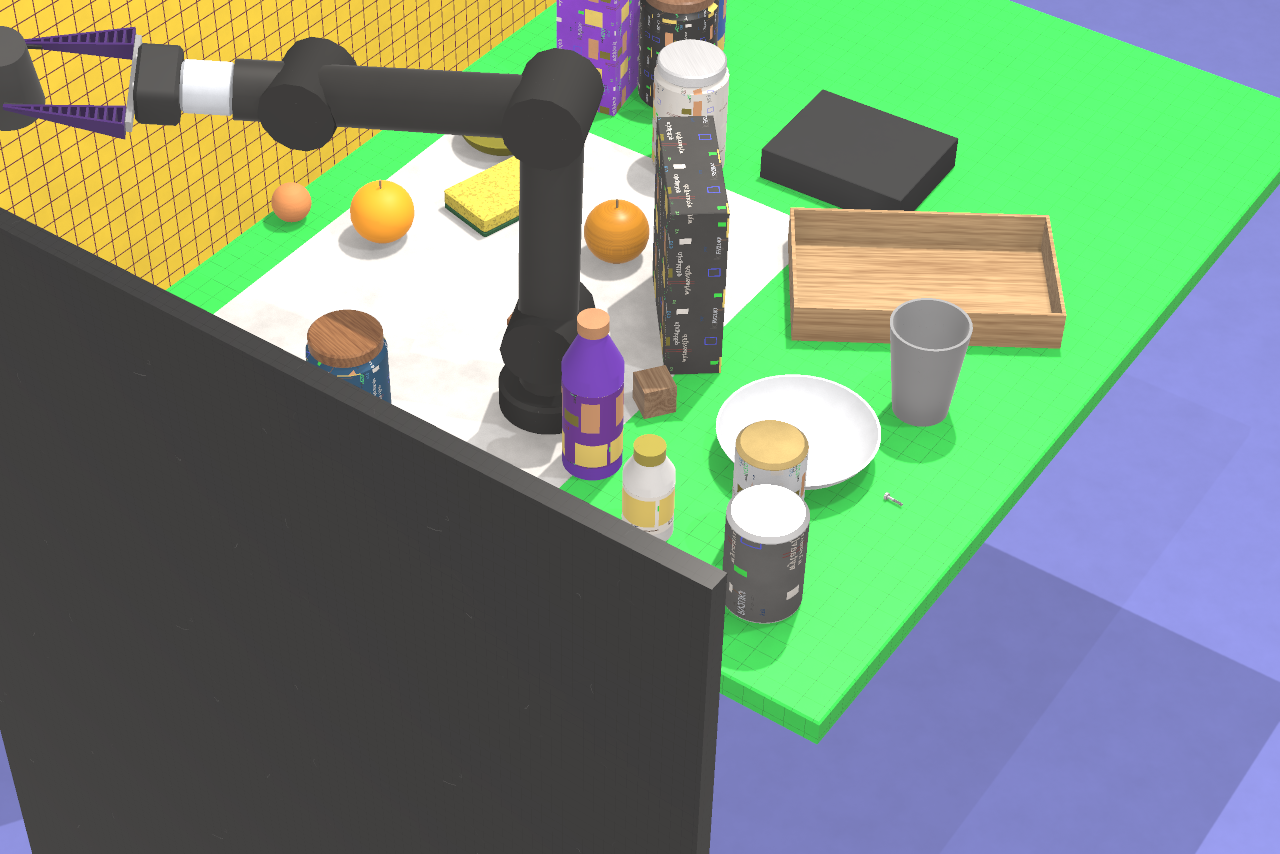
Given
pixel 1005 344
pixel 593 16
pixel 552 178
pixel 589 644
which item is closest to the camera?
pixel 589 644

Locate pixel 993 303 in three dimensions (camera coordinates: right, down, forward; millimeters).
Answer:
(369, -129, 2424)

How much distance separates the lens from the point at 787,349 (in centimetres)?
236.9

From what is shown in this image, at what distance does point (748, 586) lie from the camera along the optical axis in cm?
205.6

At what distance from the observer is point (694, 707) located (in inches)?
67.86

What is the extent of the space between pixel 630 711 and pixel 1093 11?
10.082ft

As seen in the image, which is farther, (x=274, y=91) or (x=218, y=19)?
(x=218, y=19)

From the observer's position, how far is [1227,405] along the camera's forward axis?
3.69m

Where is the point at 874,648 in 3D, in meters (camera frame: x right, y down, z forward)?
(0.209, 0.197, 2.069)

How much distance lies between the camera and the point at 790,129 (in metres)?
2.58

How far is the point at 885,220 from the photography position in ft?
8.12

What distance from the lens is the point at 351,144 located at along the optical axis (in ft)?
9.85

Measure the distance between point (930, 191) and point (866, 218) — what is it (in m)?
0.13

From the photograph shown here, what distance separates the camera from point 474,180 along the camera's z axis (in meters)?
2.53

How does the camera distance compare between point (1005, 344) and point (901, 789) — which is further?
point (901, 789)

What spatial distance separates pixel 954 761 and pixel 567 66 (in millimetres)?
1426

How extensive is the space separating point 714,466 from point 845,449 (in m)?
0.13
